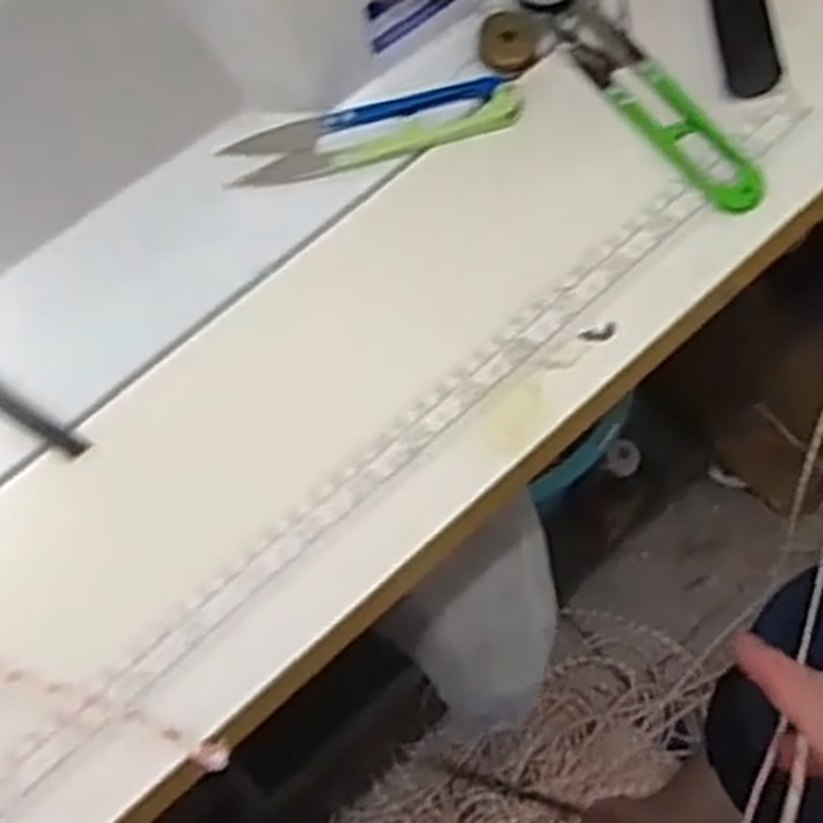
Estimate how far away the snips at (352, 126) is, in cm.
44.2
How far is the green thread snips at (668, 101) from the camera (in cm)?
44.2
